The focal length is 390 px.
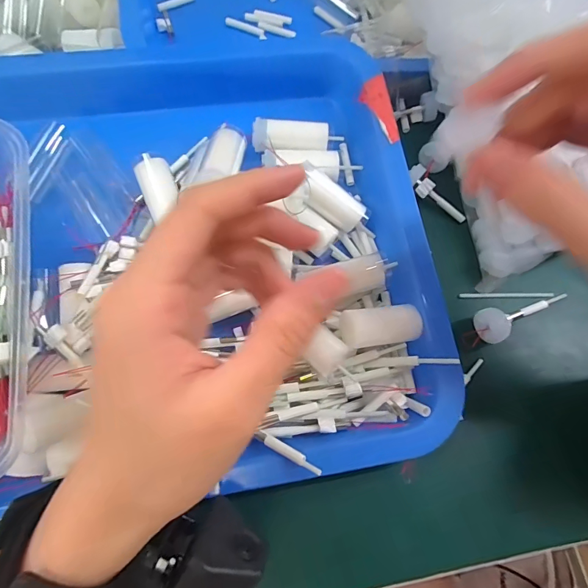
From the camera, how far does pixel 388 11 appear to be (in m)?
0.322

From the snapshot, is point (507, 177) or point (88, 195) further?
point (88, 195)

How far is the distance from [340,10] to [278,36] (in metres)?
0.062

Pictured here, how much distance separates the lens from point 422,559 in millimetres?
211

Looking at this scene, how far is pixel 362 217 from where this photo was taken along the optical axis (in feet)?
0.776

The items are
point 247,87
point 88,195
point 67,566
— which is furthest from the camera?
point 247,87

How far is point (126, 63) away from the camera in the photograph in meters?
0.256

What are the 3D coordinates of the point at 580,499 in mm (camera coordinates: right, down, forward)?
(148, 106, 201)

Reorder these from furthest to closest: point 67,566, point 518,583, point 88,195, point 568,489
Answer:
point 518,583
point 88,195
point 568,489
point 67,566

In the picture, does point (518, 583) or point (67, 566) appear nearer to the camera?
point (67, 566)

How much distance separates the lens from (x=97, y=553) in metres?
0.127

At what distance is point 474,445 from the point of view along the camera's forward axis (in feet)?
0.754

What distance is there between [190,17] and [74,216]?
18.8cm

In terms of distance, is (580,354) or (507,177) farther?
(580,354)

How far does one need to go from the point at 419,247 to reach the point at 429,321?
0.042 meters

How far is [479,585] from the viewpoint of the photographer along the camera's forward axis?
2.279ft

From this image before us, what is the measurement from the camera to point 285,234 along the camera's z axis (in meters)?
0.156

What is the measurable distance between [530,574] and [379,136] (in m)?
0.778

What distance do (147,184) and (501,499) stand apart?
266mm

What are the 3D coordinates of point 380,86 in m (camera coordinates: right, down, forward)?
(0.055, -0.133, 0.251)

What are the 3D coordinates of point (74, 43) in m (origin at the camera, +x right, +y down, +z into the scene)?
(-0.164, -0.188, 0.293)

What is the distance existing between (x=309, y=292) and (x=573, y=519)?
0.193m

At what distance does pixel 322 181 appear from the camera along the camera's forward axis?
0.231 m
